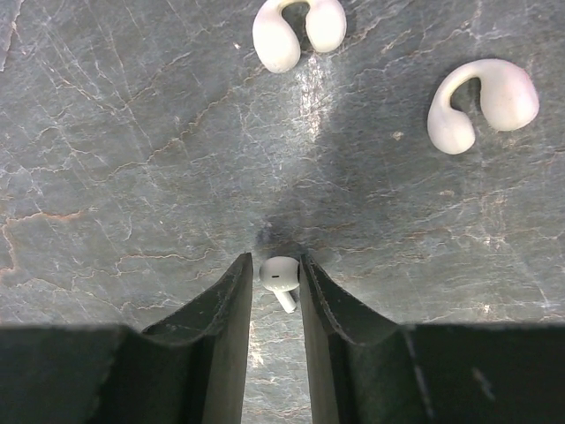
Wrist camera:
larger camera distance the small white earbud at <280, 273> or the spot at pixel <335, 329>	small white earbud at <280, 273>
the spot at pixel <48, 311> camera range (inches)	10.0
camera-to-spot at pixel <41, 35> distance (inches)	5.6
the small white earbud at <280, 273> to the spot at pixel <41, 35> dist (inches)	5.6
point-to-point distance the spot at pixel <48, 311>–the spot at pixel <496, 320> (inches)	11.2
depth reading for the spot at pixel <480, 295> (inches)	5.2
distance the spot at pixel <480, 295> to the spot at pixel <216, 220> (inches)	4.4
